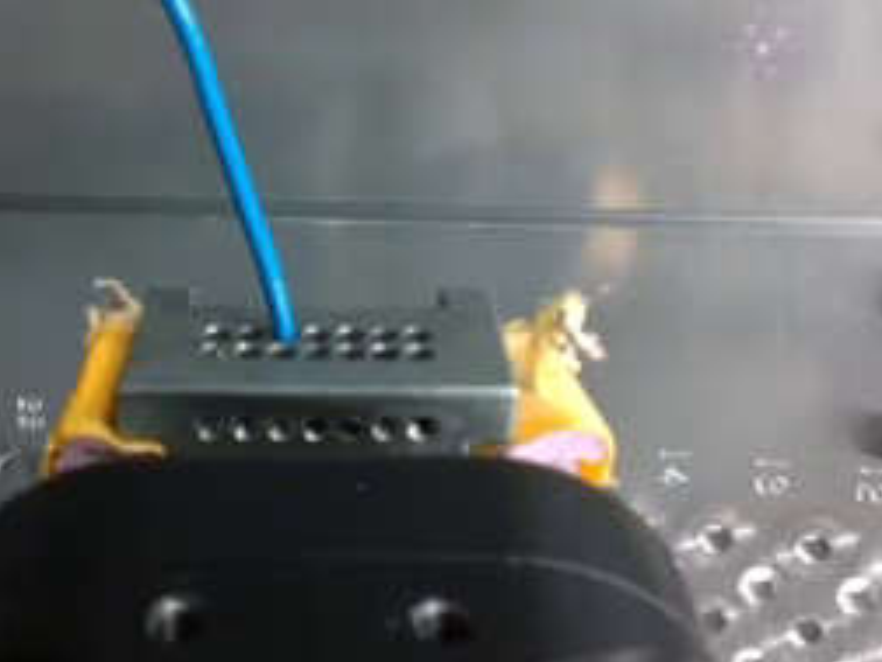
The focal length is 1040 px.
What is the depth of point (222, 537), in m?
0.079
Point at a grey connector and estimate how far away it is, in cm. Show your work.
Position in the image: (316, 415)
Edges: (127, 371), (509, 371)
Span in the image = 509 - 127 = 382 px
True span ≈ 4.3 cm
Distance = focal length · true span / span in the image = 1040 · 4.3 / 382 = 11.7 cm
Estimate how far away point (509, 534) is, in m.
0.078
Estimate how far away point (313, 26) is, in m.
0.231
